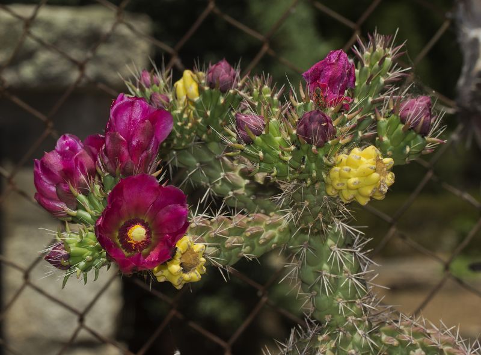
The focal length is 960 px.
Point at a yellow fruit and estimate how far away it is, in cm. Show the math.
Position in the image: (360, 175)
Edge pixels: (326, 185), (392, 166)
Apparent size = √((392 − 326)² + (185 − 166)²) = 69 px
True size ≈ 3.8 cm
Depth = focal length × true size ÷ apparent size = 960 × 3.8 ÷ 69 = 52.9 cm
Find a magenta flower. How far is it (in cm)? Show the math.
Position in the image: (142, 223)
Edge pixels: (119, 266), (161, 186)
Apparent size = √((161 − 119)² + (266 − 186)²) = 90 px
True size ≈ 4.9 cm
Depth = focal length × true size ÷ apparent size = 960 × 4.9 ÷ 90 = 52.3 cm
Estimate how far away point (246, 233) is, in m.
0.60
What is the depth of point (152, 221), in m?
0.52
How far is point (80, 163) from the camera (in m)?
0.55
